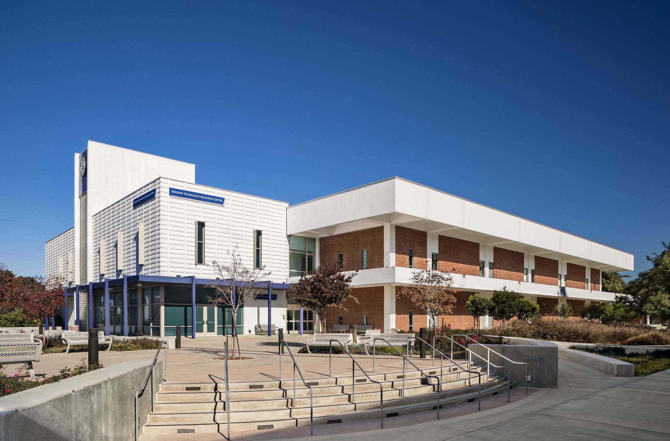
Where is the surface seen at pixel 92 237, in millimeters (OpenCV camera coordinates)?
(-21158, 1443, 44344)

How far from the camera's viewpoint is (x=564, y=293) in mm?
51000

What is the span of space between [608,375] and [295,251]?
1047 inches

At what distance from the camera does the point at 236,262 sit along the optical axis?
110 ft

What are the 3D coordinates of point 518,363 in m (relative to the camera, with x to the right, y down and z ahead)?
(5.16, 4.03, 14.31)

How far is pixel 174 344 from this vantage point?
87.2 ft

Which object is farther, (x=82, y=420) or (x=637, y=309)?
(x=637, y=309)

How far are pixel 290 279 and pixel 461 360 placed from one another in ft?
72.9

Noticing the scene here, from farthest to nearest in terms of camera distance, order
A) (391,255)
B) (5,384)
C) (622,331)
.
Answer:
(391,255) > (622,331) > (5,384)

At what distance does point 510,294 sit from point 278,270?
662 inches

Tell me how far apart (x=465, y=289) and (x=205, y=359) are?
25.4m

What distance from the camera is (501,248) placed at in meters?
45.5

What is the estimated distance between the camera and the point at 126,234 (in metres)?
37.5

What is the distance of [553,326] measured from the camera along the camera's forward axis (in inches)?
1070

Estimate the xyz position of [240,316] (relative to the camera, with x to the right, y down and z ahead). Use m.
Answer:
(-6.72, 6.79, 36.03)

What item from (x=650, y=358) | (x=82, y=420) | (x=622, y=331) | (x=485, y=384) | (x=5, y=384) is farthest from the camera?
(x=622, y=331)

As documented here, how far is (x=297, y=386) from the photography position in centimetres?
1103

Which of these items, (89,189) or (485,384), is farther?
(89,189)

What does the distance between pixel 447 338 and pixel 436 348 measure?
2563 mm

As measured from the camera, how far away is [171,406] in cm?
1005

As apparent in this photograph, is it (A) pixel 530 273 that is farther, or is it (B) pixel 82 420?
(A) pixel 530 273

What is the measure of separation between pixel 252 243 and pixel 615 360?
2559 centimetres

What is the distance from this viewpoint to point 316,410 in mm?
10375
